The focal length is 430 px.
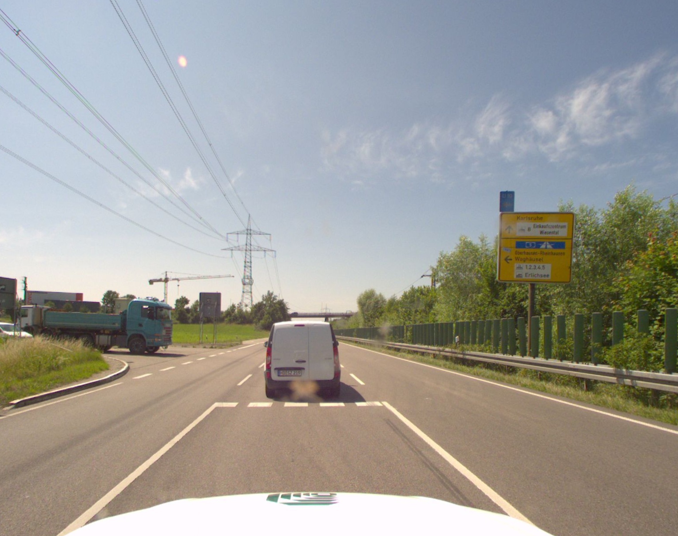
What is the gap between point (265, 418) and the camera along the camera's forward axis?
711 centimetres

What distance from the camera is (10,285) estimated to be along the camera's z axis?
21599 mm

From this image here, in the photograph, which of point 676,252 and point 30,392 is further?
point 676,252

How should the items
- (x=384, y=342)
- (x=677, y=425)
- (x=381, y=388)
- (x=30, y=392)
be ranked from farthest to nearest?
(x=384, y=342) > (x=381, y=388) > (x=30, y=392) > (x=677, y=425)

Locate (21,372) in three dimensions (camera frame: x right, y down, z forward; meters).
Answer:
(-9.45, 3.02, 11.57)

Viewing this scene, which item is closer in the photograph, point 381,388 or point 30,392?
point 30,392

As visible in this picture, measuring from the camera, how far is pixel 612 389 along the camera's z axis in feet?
33.0

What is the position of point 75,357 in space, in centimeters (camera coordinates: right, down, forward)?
(-1053, 349, 1587)

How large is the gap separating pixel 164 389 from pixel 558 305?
16.0 metres

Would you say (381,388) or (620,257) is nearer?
(381,388)

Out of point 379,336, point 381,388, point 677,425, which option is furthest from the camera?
point 379,336

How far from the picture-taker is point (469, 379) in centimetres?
1337

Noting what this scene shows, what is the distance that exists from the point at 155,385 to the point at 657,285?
13.9 m

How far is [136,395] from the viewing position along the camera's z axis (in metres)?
9.82

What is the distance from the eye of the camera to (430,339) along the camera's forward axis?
23285 millimetres

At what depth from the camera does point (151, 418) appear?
23.3 feet

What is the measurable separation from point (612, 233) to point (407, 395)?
10.7 metres

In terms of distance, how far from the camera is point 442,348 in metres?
19.2

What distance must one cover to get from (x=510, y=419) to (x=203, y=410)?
5.52 meters

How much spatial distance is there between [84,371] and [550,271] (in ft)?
53.2

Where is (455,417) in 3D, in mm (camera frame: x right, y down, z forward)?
(2005, 2587, 7467)

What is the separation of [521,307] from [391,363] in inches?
254

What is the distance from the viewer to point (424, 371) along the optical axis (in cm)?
1618
